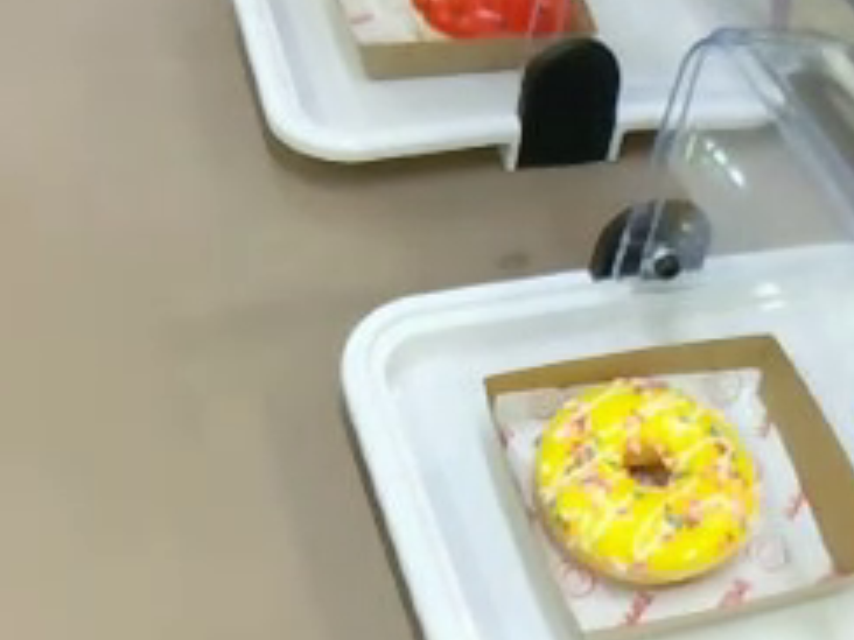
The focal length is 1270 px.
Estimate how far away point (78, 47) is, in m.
0.675
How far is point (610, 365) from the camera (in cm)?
55.1
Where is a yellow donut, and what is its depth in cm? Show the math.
Location: (649, 487)
Endpoints: (537, 482), (757, 482)
Apparent size = 757 - 537 = 220 px
Real size ≈ 9.2 cm
Depth = focal length × real size / apparent size = 1270 × 9.2 / 220 = 53.1 cm
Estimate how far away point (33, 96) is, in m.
0.644
